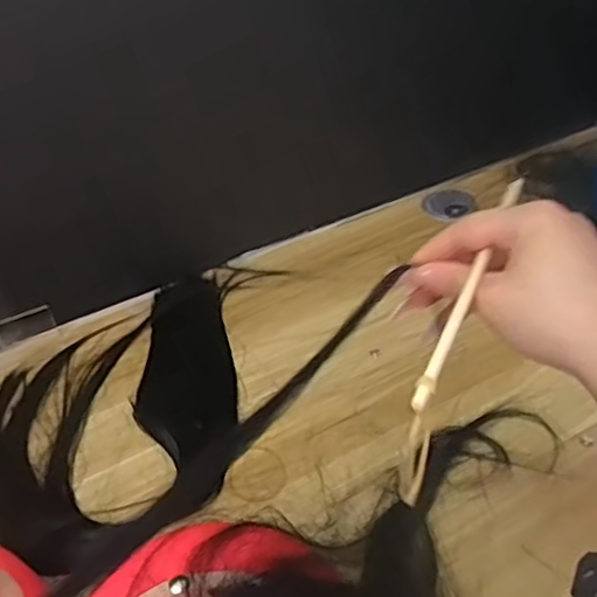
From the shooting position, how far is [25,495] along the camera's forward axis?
50.6cm

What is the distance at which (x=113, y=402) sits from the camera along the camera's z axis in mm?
574

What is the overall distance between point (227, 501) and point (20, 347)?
265 mm

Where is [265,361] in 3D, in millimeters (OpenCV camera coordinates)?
(-29, 58, 617)

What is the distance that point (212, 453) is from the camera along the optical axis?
526mm

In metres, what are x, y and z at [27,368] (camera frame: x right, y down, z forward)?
(-0.239, 0.064, 0.614)

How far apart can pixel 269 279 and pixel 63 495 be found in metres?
0.29

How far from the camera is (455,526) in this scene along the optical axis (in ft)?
1.53

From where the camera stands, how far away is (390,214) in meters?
0.78

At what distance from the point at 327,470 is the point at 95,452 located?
0.597 feet

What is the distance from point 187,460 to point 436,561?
7.77 inches

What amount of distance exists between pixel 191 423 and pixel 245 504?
89mm

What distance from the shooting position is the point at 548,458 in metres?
0.51

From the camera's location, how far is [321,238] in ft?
2.48

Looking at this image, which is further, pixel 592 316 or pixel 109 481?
pixel 109 481

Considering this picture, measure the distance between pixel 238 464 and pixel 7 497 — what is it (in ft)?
0.57

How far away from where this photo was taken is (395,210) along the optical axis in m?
0.78

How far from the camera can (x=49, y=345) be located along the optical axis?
2.092 ft

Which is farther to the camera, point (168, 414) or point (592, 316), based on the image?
point (168, 414)

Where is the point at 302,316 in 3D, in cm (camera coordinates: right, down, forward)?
(0.3, 1.9, 66.7)
